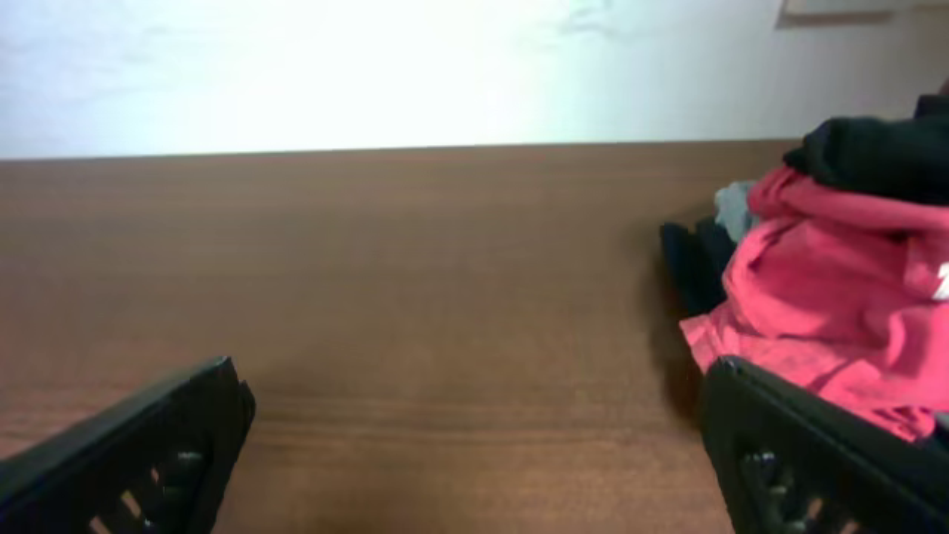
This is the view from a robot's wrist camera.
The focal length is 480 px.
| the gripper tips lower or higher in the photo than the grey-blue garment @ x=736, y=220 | lower |
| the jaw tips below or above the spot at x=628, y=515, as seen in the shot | above |
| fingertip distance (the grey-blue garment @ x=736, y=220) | 32.6 centimeters |
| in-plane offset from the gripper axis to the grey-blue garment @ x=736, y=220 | right by 19.2 centimeters, down by 4.4 centimeters |
